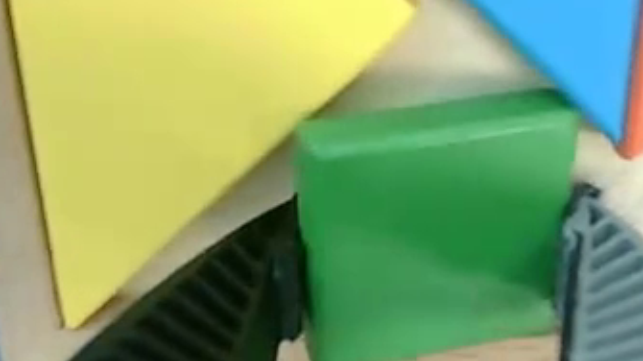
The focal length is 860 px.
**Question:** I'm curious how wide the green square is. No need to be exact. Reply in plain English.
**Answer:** In reality, the green square is 34 mm wide.

